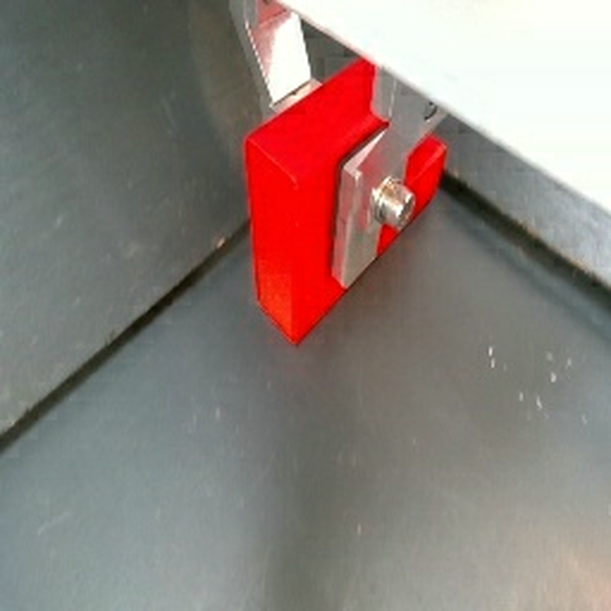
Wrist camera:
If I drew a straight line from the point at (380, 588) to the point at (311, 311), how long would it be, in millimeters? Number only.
78

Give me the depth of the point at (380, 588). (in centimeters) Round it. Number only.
12

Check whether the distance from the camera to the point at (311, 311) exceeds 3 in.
yes

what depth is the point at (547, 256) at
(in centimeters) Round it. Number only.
18

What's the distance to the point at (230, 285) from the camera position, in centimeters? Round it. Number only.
17

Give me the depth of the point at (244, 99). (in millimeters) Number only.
170

